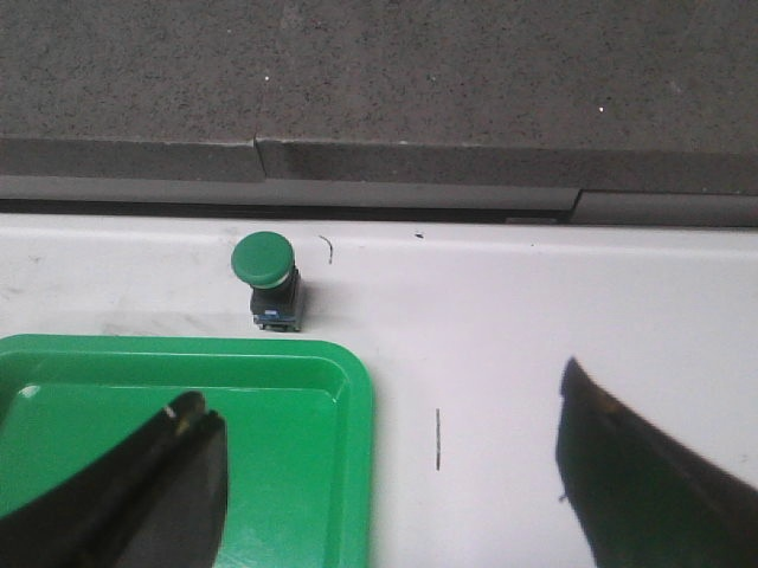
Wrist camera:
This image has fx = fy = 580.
**If I widen the canvas only on the side where the green button at (262, 257) lies relative to the gripper, do I extend the left or right edge?
Options: right | left**
left

**Between saying the green button at (262, 257) is on the photo's right and saying it is on the photo's left, which is accurate, the first or the second?
Options: the first | the second**
the second

